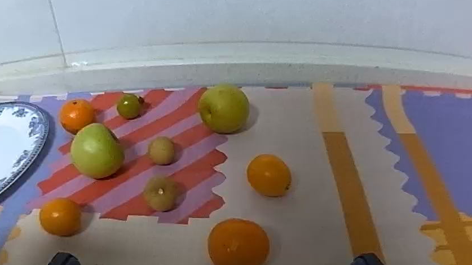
Q: Which side should I shove the green fruit at pixel (96, 151) from, left or right, so it slides out of the frame across the closer side edge?
A: right
Q: Which side should I shove the green fruit at pixel (96, 151) from, left or right, so it slides out of the frame across the closer side edge?
A: right
Q: If this picture were rotated 90 degrees counterclockwise, which of the green apple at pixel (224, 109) or the green fruit at pixel (96, 151) would be further left?
A: the green apple
Q: After turning the picture upside down, would the larger orange at pixel (237, 243) end up nearer the bottom edge than the green apple?
A: no
